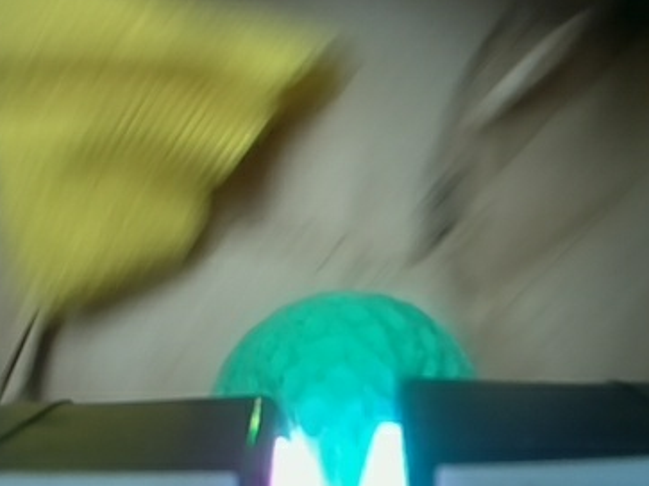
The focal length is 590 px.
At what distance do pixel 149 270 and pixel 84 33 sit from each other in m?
0.059

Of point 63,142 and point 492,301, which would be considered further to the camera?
point 492,301

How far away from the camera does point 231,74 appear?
133 millimetres

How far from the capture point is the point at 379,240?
152mm

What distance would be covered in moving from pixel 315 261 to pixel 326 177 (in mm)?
22

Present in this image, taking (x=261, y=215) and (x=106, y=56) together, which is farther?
(x=261, y=215)

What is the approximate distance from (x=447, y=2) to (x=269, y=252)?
8.5cm

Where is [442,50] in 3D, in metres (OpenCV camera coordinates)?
(0.032, -0.052, 0.160)

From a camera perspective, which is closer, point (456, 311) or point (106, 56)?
point (106, 56)

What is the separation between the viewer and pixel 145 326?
0.146 meters

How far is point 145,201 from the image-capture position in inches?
5.31

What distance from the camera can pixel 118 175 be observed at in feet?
0.422

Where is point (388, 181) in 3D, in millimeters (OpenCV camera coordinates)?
(17, -16, 155)

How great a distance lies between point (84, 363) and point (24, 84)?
6.8 centimetres

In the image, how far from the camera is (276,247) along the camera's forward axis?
5.95 inches

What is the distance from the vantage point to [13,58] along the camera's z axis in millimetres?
112

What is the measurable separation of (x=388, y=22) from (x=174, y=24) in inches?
2.51

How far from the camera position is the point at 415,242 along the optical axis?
0.499ft

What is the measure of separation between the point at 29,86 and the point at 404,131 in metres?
0.091

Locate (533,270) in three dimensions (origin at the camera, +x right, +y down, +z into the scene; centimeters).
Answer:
(5.3, 0.7, 15.1)

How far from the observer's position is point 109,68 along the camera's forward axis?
0.119 m
